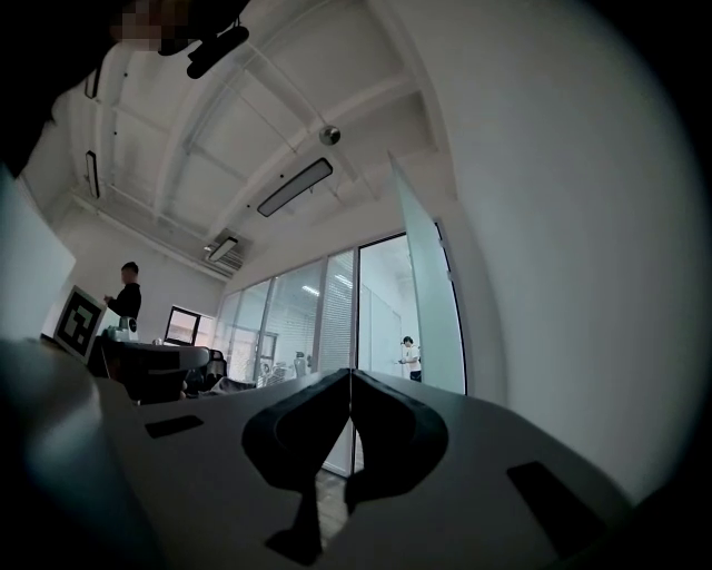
Which of the spot at pixel (x=446, y=273) and the spot at pixel (x=204, y=244) is the camera farther from?
The spot at pixel (x=204, y=244)

Depth reading at the spot at pixel (x=349, y=330)?
About 5.1 ft

how about the spot at pixel (x=446, y=178), is it farther than 4 ft from the camera
True or false?
True

How much distance separates the camera from the spot at pixel (x=317, y=371)?
About 5.1 ft

Say how far the spot at pixel (x=340, y=234) is from the spot at pixel (x=317, y=371).
About 5.4 ft

What's the straight distance from the spot at pixel (x=204, y=244) over to the spot at pixel (x=446, y=273)?
About 16.5 ft

The spot at pixel (x=340, y=234) vs the spot at pixel (x=347, y=357): is the first one nearer the camera? True or false?
False

